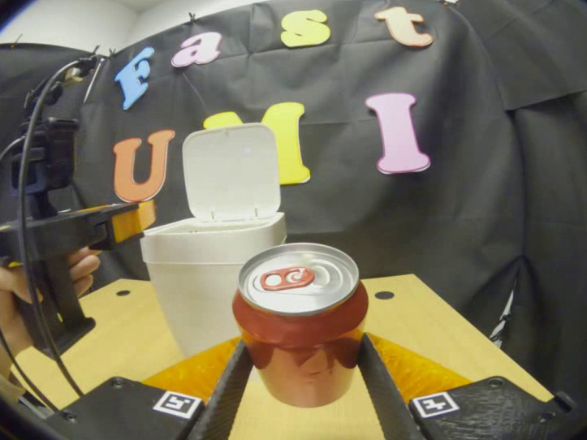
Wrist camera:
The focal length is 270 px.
pixel column 334, row 52 depth (from camera):
29 inches.
camera-to-pixel column 412, row 90 distance:
26 inches.
3D dist pixel column 121, row 357 to pixel column 277, row 40:
47 inches.
pixel column 264, row 137 distance from viewpoint:
18 inches.
